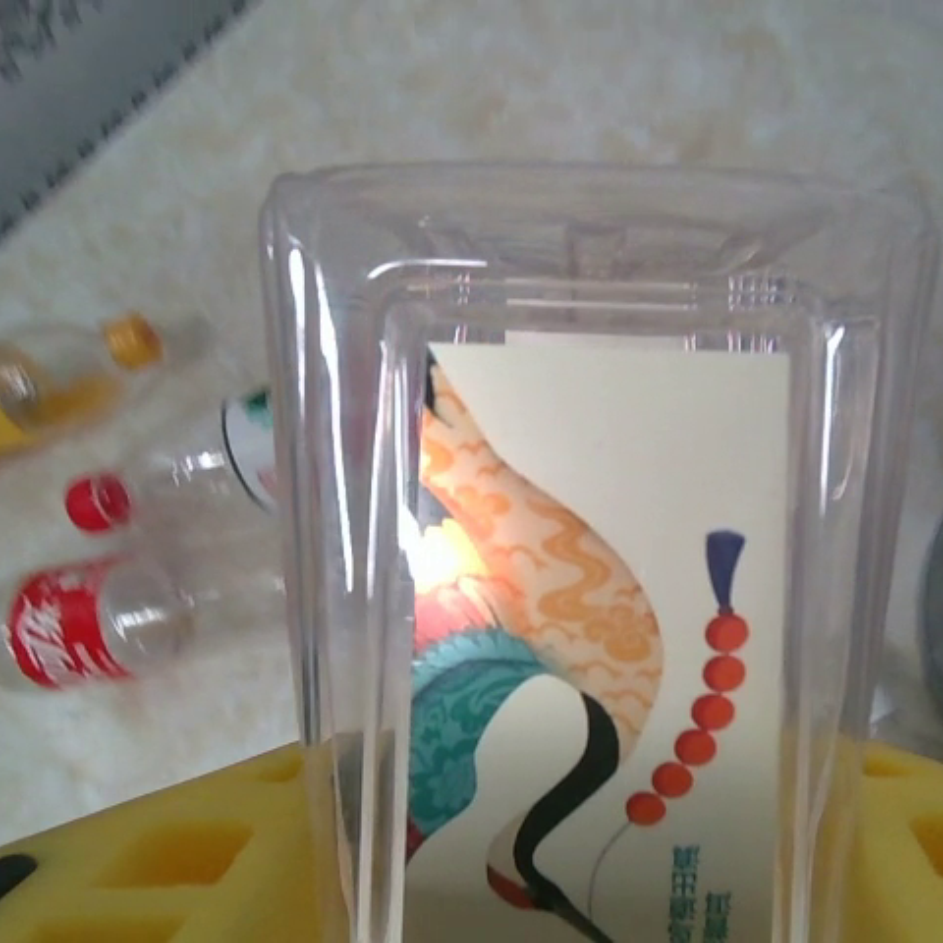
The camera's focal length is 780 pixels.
<question>Imagine wiping the image blank with a sideways stroke beginning at the right border. Does the orange cap at (132, 338) vanish ahead of the centre point?</question>
<answer>no</answer>
<question>After mirroring the image top-to-bottom, is the orange cap at (132, 338) on the right or left side?</question>
<answer>left</answer>
